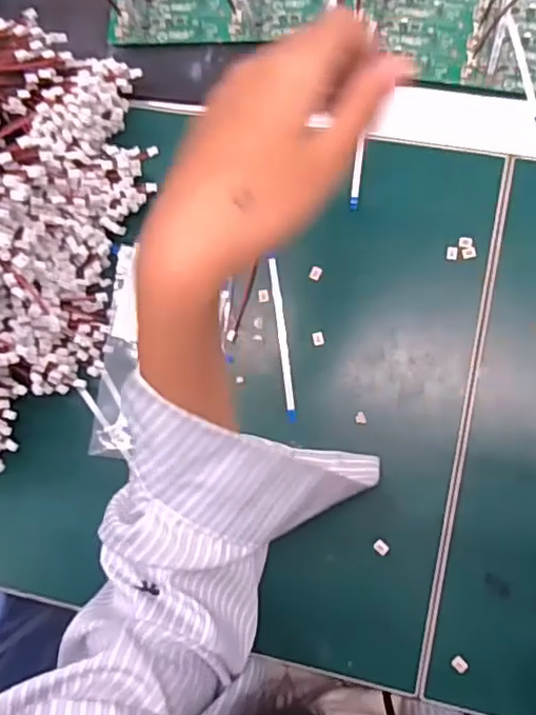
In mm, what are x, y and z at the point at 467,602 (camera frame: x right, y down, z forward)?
(121, 149, 382)

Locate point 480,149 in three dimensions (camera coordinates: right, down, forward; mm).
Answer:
(134, -131, 394)

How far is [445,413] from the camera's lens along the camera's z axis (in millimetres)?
400

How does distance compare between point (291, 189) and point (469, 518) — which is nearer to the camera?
point (291, 189)

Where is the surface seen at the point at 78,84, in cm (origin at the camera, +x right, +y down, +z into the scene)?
(-12.3, -17.8, 42.0)

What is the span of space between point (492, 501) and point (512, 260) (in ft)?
0.51

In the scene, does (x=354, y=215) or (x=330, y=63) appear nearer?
(x=330, y=63)

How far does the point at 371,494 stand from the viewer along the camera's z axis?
1.318ft

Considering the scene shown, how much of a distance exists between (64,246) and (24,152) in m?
0.07

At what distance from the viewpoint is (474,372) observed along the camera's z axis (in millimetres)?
400

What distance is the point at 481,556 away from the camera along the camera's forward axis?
1.264ft

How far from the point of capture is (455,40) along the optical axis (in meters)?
0.43

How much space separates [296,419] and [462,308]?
13.0 centimetres

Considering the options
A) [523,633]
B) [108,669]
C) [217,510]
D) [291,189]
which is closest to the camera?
[291,189]

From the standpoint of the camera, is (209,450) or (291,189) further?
(209,450)

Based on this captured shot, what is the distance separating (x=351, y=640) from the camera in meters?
0.39

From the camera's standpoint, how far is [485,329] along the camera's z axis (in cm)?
40.3

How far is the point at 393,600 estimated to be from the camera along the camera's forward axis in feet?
1.28

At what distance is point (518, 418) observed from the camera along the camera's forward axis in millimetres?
392

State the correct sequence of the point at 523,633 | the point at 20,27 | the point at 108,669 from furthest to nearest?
the point at 20,27 > the point at 523,633 > the point at 108,669

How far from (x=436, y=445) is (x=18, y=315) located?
0.27m

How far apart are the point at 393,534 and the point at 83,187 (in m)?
0.30

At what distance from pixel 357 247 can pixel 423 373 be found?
0.315 ft
